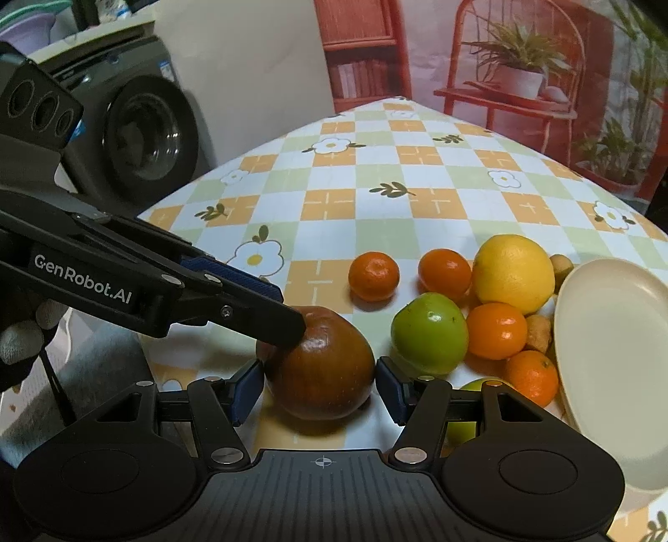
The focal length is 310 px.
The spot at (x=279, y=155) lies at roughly 40.8 centimeters from the camera.
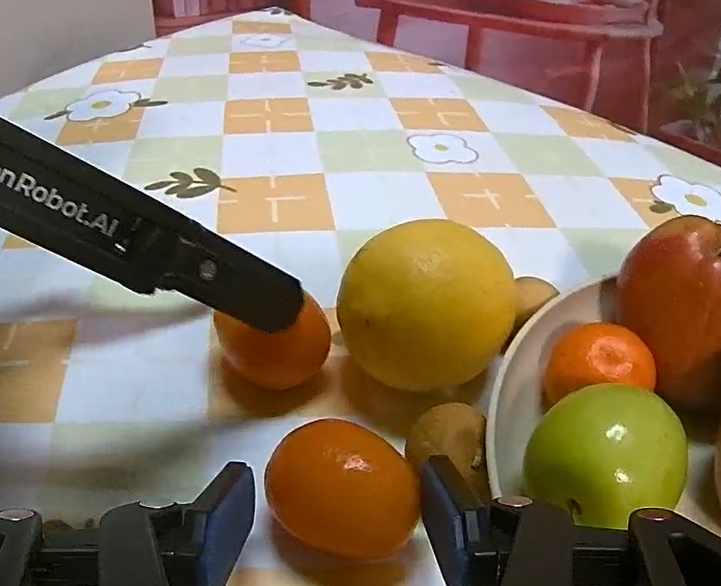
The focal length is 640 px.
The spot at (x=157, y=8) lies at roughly 76.5 centimeters from the camera.
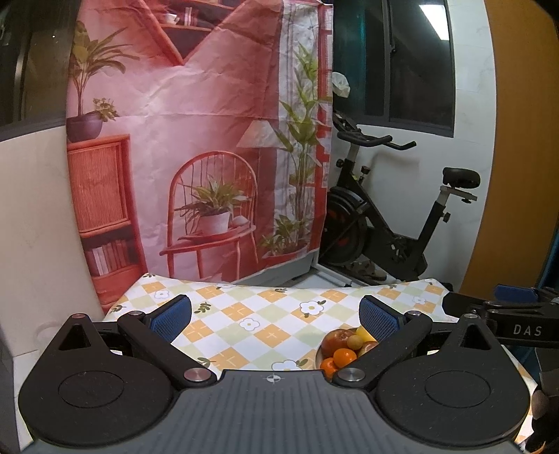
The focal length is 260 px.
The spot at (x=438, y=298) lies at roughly 60.2 centimeters from the camera.
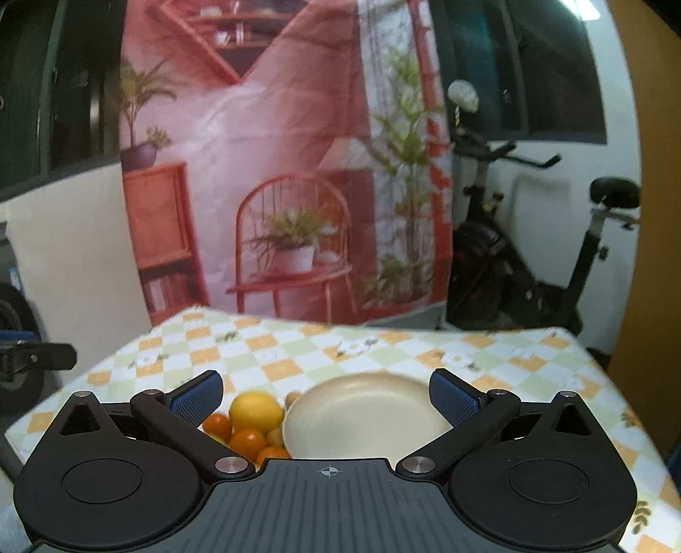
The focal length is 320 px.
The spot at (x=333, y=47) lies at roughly 87.1 centimeters from the camera.
